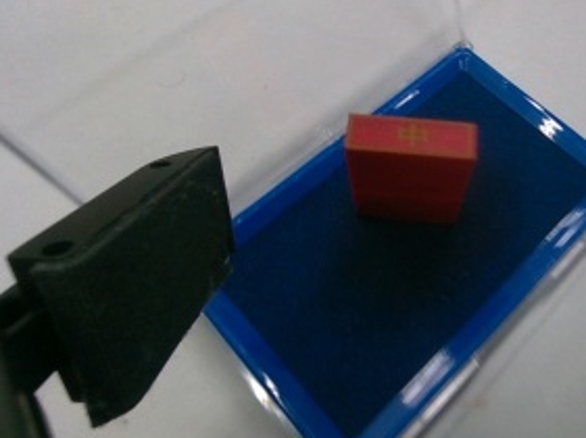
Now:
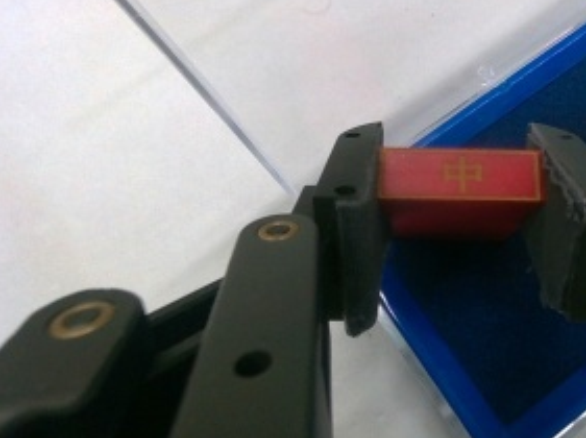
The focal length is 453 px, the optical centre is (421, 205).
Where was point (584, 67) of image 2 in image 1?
hidden
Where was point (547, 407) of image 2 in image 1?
[387, 418]
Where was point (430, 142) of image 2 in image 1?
[274, 195]
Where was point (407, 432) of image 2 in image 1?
out of view
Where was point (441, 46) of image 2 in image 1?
[289, 112]
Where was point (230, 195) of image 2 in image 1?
hidden
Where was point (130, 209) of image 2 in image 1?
out of view
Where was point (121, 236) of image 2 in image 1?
out of view
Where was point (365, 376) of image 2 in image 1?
[225, 422]
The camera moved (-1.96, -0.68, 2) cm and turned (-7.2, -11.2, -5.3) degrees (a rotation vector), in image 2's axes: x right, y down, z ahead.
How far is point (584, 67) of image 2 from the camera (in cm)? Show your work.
Same point in image 1: hidden, so can't triangulate
Estimated depth ≈ 13.6 cm
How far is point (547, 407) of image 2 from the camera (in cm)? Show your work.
Same point in image 1: (387, 418)
Lens distortion: small
With the camera's turn undone = (387, 418) rotated by (7.2, 11.2, 5.3) degrees = (459, 352)
Disparity in x = 459 - 547 = -88 px
Pixels from centre = 459 - 421 = 38 px
Depth = (focal length * move right - pixels from centre * move ahead) / disparity = (453 * (-1.96) - 38 * 2) / (-88) = (-887.88 - 76) / (-88) = -963.88 / (-88) = 11.0 cm
